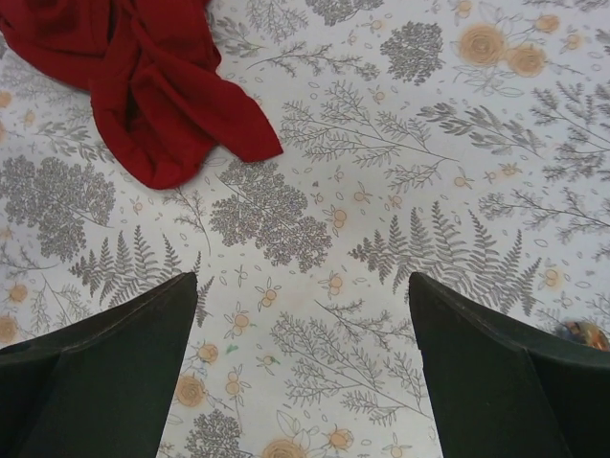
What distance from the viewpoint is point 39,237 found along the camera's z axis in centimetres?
39.4

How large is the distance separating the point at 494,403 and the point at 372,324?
0.249 m

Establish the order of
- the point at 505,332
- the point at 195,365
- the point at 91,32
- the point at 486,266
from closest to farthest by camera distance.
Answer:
the point at 505,332 < the point at 486,266 < the point at 195,365 < the point at 91,32

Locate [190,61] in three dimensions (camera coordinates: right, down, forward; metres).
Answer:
(-0.108, -0.157, 0.352)

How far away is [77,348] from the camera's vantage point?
7.5 cm

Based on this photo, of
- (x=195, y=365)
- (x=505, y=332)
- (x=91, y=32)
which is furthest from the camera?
(x=91, y=32)

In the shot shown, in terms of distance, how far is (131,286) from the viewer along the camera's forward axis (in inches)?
14.52

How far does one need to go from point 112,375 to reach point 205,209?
0.290m

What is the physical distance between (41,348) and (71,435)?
1.8cm

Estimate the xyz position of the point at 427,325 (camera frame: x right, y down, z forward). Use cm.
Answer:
(4.1, 3.2, 12.5)

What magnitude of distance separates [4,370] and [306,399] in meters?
0.305

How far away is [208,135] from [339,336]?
22.2 cm

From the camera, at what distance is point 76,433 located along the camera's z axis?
0.072 m

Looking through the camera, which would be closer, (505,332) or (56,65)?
(505,332)

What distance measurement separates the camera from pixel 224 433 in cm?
33.6

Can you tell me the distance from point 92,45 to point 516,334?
0.455 meters

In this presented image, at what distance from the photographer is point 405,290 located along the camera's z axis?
0.325 m

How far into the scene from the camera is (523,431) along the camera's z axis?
0.232ft

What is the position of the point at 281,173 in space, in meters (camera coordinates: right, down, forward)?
(-0.023, -0.052, 0.357)

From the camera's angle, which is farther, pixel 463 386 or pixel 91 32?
pixel 91 32

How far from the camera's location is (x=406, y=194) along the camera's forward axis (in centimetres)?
33.5

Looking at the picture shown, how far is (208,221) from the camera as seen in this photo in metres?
0.363
